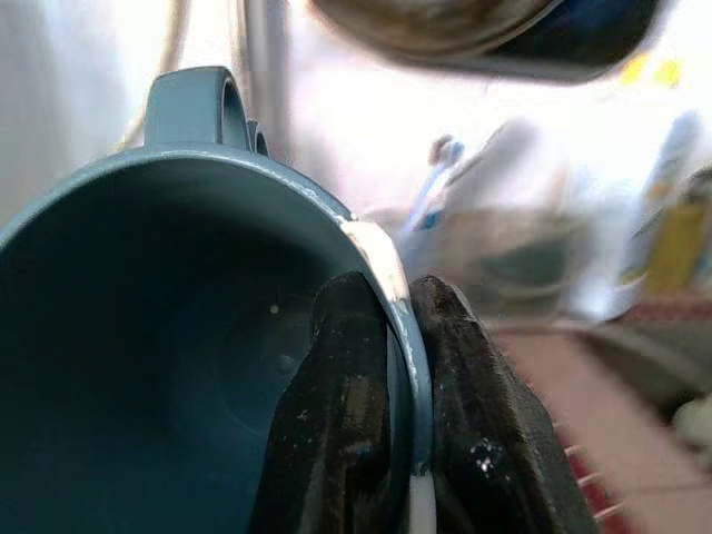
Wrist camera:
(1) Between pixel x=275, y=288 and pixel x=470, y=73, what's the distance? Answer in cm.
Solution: 34.8
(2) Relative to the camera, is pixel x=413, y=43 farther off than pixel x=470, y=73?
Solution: no
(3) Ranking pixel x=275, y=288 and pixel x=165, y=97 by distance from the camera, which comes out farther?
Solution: pixel x=275, y=288
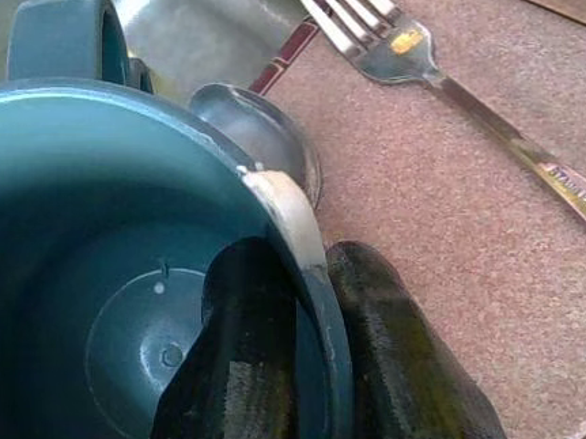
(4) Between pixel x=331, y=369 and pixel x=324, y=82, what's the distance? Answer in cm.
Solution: 15.2
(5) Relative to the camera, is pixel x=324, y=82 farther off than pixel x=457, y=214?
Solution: yes
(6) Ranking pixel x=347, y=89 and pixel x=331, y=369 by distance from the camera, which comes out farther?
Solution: pixel x=347, y=89
